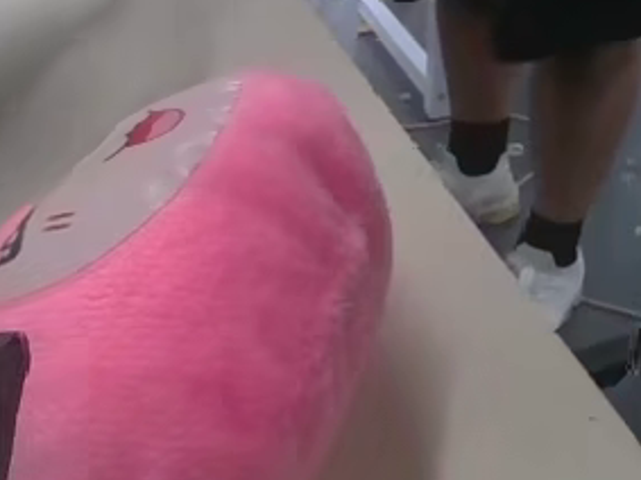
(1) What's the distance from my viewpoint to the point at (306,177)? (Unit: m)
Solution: 0.163 m
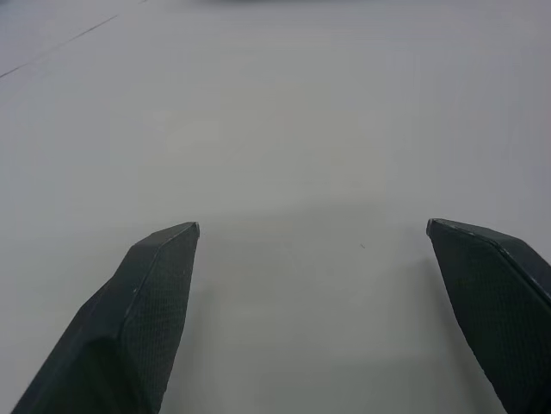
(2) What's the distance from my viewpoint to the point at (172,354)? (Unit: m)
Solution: 0.076 m
